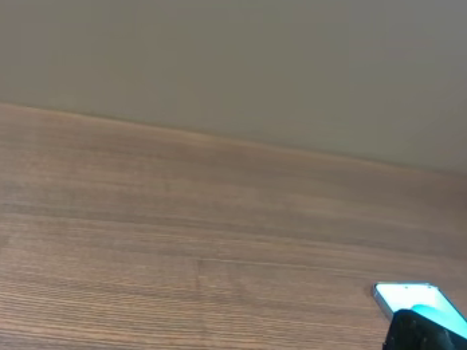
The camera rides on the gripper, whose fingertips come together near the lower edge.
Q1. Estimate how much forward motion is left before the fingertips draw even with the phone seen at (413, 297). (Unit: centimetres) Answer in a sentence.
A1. For the fingertips to be even with the phone seen at (413, 297), the arm must advance 23.4 cm.

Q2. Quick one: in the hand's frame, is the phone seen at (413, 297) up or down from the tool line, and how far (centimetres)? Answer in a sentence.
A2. For the arm to point straight at the phone seen at (413, 297), its up/down shift in the end effector's frame is 19.6 cm down.

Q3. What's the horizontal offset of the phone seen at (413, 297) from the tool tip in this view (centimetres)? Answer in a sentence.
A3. Seen from the wrist camera, the phone seen at (413, 297) is offset from the fingertips by 21.3 cm right.

